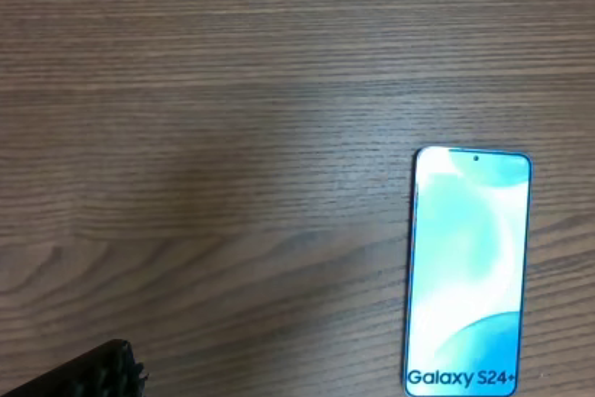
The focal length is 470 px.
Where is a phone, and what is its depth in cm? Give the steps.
Pixel: (472, 194)
Edge pixels: (409, 271), (524, 279)
Span in the image = sqrt((524 - 409)**2 + (279 - 271)**2) = 115 px
Actual span ~ 7.4 cm
Depth = focal length * actual span / span in the image = 470 * 7.4 / 115 = 30.2 cm
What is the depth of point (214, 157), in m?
0.281
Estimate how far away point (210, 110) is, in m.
0.280
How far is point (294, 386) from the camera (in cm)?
29.2
